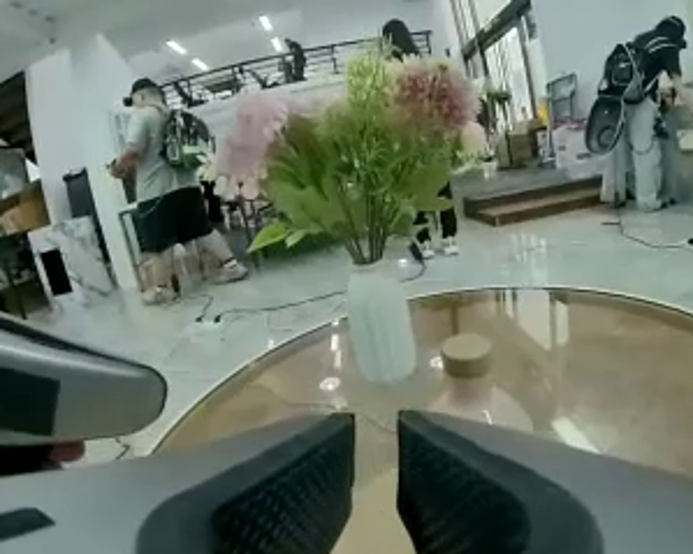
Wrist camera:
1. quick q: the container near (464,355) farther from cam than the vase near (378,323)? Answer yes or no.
no
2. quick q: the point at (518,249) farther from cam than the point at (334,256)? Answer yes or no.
no
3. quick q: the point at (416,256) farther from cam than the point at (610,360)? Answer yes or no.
yes
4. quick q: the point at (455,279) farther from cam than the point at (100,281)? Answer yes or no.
no
